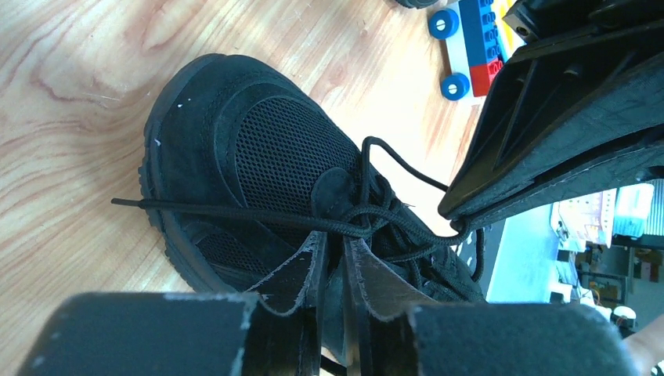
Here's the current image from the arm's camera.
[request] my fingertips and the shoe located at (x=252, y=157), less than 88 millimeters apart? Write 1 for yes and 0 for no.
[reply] 1
